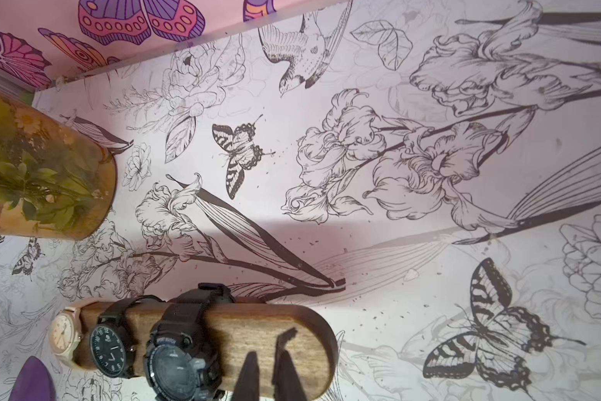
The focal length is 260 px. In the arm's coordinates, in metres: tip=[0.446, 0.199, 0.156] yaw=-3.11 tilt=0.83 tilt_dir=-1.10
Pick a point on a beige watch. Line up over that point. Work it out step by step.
Beige watch: at (62, 332)
Spot straight below the gripper: (310, 342)
Error right in the picture ≈ -0.211 m
Error up in the picture ≈ -0.006 m (as if seen from straight overhead; perspective puts the point's pixel above the landing spot)
Picture right, in the arm's axes = (cos(yaw), sin(yaw)) = (cos(-3.11), sin(-3.11)) = (-1.000, -0.032)
Picture up, in the arm's axes = (-sin(yaw), cos(yaw)) = (0.032, -1.000)
Move = error right * picture right + error up * picture up = -0.211 * (-1.000, -0.032) + (-0.006) * (0.032, -1.000) = (0.211, 0.013) m
Goal = tip + move = (0.446, 0.199) + (0.211, 0.013) = (0.657, 0.212) m
Distance to move = sqrt(0.211^2 + 0.013^2) = 0.211 m
Lined up before moving (within 0.02 m)? 0.211 >= 0.02, so no
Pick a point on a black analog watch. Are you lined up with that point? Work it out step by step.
Black analog watch: at (110, 351)
Spot straight below the gripper: (310, 342)
Error right in the picture ≈ -0.155 m
Error up in the picture ≈ -0.016 m
Picture right, in the arm's axes = (cos(yaw), sin(yaw)) = (cos(-3.11), sin(-3.11)) = (-1.000, -0.032)
Picture up, in the arm's axes = (-sin(yaw), cos(yaw)) = (0.032, -1.000)
Move = error right * picture right + error up * picture up = -0.155 * (-1.000, -0.032) + (-0.016) * (0.032, -1.000) = (0.154, 0.021) m
Goal = tip + move = (0.446, 0.199) + (0.154, 0.021) = (0.600, 0.220) m
Distance to move = sqrt(0.154^2 + 0.021^2) = 0.155 m
Lined up (within 0.02 m)? 0.155 >= 0.02, so no
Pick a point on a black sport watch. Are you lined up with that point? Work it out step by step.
Black sport watch: at (178, 363)
Spot straight below the gripper: (310, 342)
Error right in the picture ≈ -0.080 m
Error up in the picture ≈ -0.015 m
Picture right, in the arm's axes = (cos(yaw), sin(yaw)) = (cos(-3.11), sin(-3.11)) = (-1.000, -0.032)
Picture up, in the arm's axes = (-sin(yaw), cos(yaw)) = (0.032, -1.000)
Move = error right * picture right + error up * picture up = -0.080 * (-1.000, -0.032) + (-0.015) * (0.032, -1.000) = (0.080, 0.018) m
Goal = tip + move = (0.446, 0.199) + (0.080, 0.018) = (0.526, 0.217) m
Distance to move = sqrt(0.080^2 + 0.018^2) = 0.082 m
Lined up (within 0.02 m)? 0.082 >= 0.02, so no
